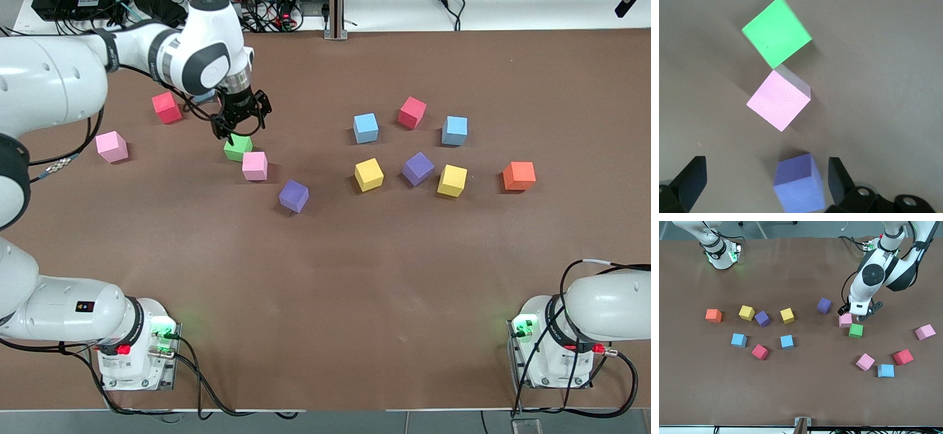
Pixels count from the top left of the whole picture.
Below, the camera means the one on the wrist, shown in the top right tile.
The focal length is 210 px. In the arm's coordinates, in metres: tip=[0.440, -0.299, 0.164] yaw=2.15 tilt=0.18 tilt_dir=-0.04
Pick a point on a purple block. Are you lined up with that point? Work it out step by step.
Purple block: pixel (799, 184)
Going straight down, the gripper lands at: (781, 118)
Gap right in the image ≈ 0.024 m
Gap up in the image ≈ -0.102 m
Image right, in the arm's axes = (cos(yaw), sin(yaw)) = (cos(2.15), sin(2.15)) = (-0.547, 0.837)
Image up, in the arm's axes = (-sin(yaw), cos(yaw)) = (-0.837, -0.547)
Move = gap right · image right + gap up · image up = 0.024 · (-0.547, 0.837) + (-0.102) · (-0.837, -0.547) = (0.072, 0.076) m
Goal = tip + move = (0.440, -0.299) + (0.072, 0.076) = (0.512, -0.223) m
Length of the move = √(0.072² + 0.076²) = 0.105 m
Lined up (within 0.02 m)? 0.105 ≥ 0.02, so no
